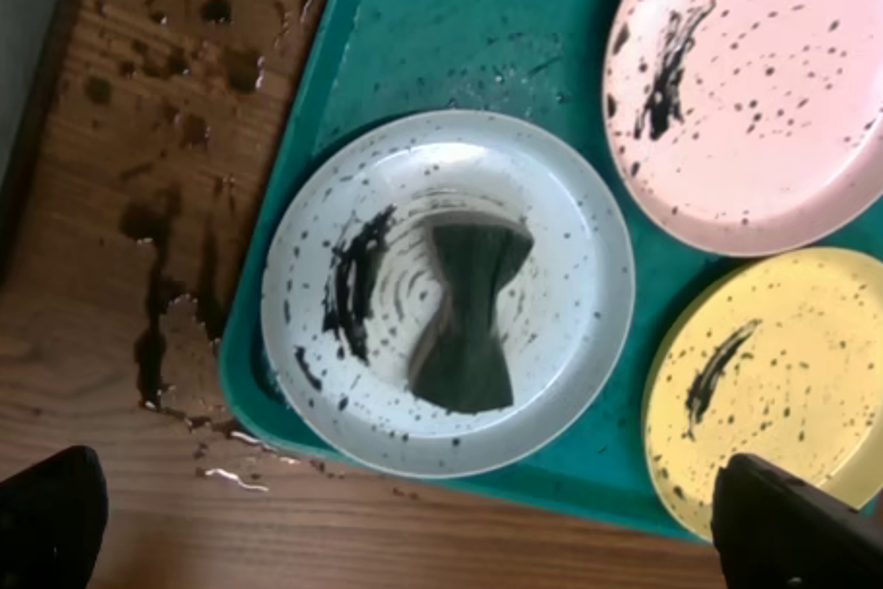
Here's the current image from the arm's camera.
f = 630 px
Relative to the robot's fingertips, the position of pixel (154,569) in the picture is lower.
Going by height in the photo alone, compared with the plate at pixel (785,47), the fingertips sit lower.
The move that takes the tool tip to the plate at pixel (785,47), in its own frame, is 189 millimetres right, 30 millimetres up and 259 millimetres forward.
